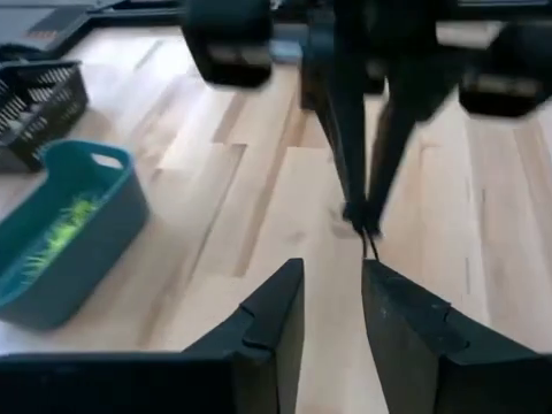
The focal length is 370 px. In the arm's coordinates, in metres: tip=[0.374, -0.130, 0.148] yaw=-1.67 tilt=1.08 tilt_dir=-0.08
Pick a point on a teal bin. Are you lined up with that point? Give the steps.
Teal bin: at (70, 207)
Going straight down, the gripper lands at: (330, 413)
Gap right in the image: about -0.235 m
Gap up in the image: about 0.178 m
Image right, in the arm's axes = (cos(yaw), sin(yaw)) = (cos(-1.67), sin(-1.67)) = (-0.099, -0.995)
Image up, in the arm's axes = (-sin(yaw), cos(yaw)) = (0.995, -0.099)
Move = gap right * image right + gap up * image up = -0.235 * (-0.099, -0.995) + 0.178 * (0.995, -0.099) = (0.200, 0.216) m
New position = tip + move = (0.374, -0.130) + (0.200, 0.216) = (0.574, 0.086) m
Distance to move = sqrt(0.200^2 + 0.216^2) = 0.294 m
Lined up (within 0.02 m)? 0.294 >= 0.02, so no
